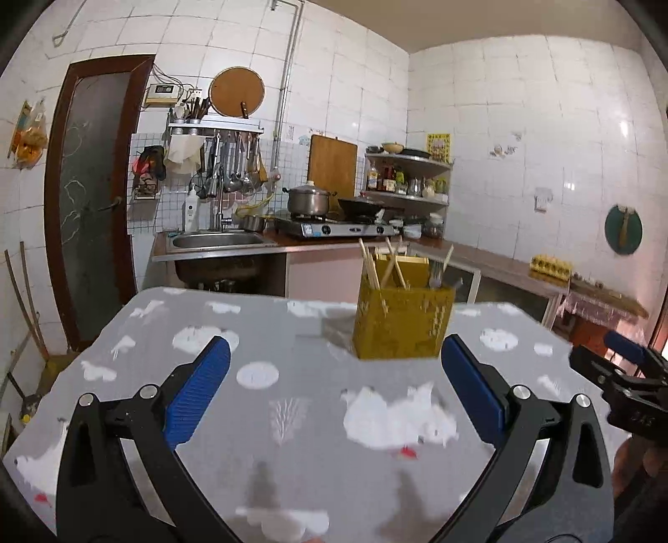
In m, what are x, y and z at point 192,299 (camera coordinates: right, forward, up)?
(-0.312, 0.507, -0.074)

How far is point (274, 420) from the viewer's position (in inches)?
10.02

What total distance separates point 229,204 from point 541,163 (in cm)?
212.3

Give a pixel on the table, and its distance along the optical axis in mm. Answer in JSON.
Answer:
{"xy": [292, 334], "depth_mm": 448}

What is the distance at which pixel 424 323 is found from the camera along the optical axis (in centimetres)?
39.5

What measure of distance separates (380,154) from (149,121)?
1672 millimetres

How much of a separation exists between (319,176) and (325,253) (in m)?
0.71

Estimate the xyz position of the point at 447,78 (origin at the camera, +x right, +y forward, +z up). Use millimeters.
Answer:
(1028, 1714, 1704)

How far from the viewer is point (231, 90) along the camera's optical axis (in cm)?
121.8

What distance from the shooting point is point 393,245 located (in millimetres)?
1604

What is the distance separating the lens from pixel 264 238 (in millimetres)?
1298

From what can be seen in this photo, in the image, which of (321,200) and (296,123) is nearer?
(321,200)

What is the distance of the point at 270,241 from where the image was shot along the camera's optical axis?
1.24m

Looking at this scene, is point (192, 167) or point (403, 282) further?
point (192, 167)

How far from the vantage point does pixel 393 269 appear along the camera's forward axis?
0.44 meters

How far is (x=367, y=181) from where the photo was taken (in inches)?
80.68

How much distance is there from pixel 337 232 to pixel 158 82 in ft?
4.68

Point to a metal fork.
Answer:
[436, 274]
